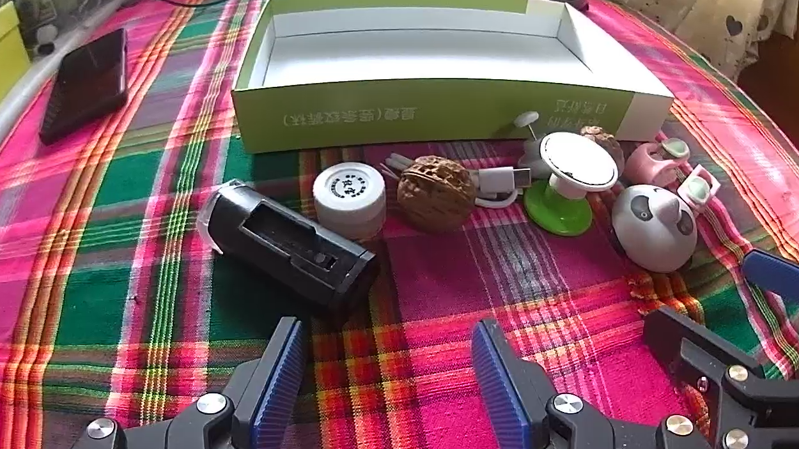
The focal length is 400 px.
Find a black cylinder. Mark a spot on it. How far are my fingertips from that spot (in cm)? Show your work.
Where the fingertips would meet: at (387, 330), depth ≈ 13.1 cm
Black cylinder: at (292, 244), depth ≈ 12.4 cm
Ahead = object depth − fingertip depth = 12.4 − 13.1 = -0.7 cm
Right of the fingertips ≈ -3.1 cm
Down from the fingertips ≈ -2.9 cm
Distance = √(ahead² + right² + down²) = √((-0.7)² + (-3.1)² + (-2.9)²) = 4.3 cm
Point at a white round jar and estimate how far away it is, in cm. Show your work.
Pixel: (349, 199)
Edges: (313, 205), (386, 199)
Span in the image = √((386 − 313)² + (205 − 199)²) = 73 px
True span ≈ 2.6 cm
Distance from the camera = focal length × true span ÷ span in the image = 400 × 2.6 ÷ 73 = 14.2 cm
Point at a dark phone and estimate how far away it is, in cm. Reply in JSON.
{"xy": [85, 82], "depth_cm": 22.3}
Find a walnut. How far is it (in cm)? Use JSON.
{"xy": [433, 202], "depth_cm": 14.1}
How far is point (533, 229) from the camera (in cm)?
15.7
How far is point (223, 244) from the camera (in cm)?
13.2
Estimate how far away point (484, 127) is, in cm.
18.3
